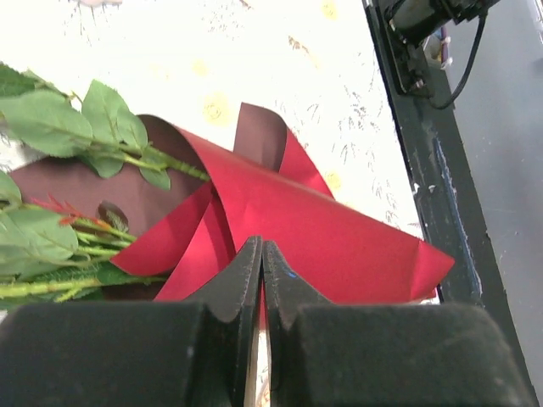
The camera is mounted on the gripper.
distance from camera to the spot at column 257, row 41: 13.5 in
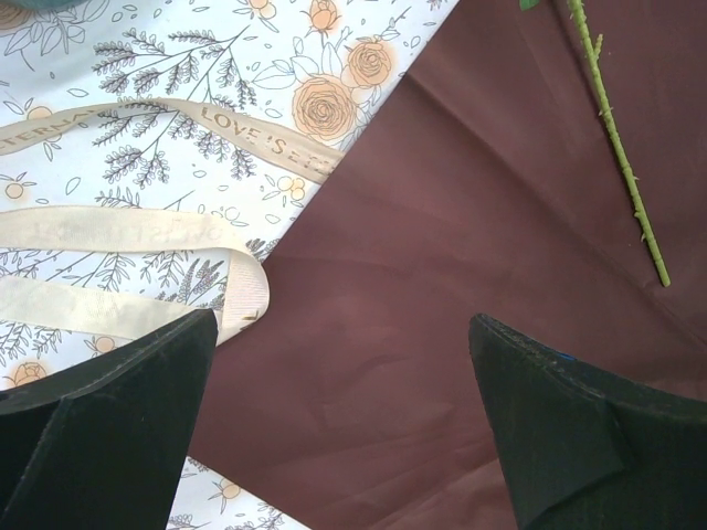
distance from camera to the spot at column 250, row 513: 10.9 in
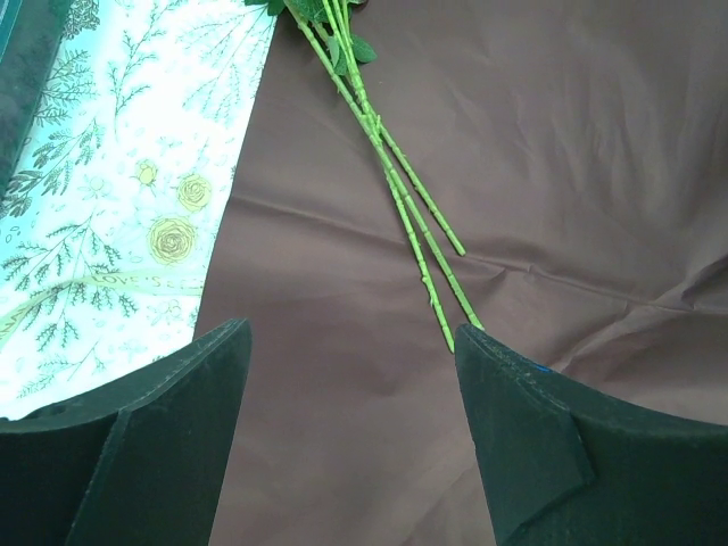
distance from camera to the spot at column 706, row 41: 13.9 in
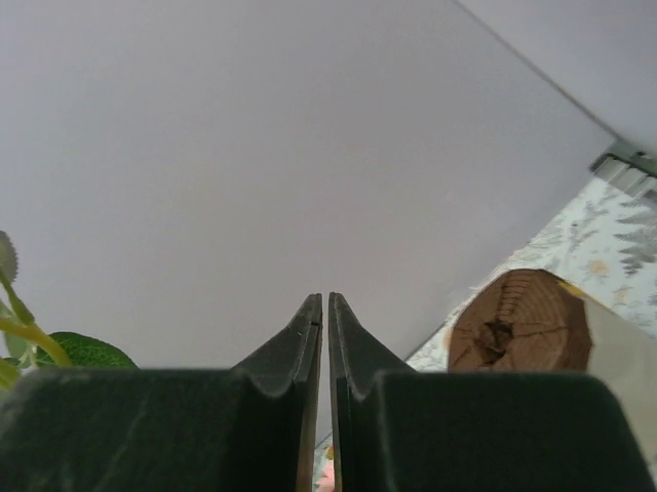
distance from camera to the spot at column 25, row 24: 16.2 in
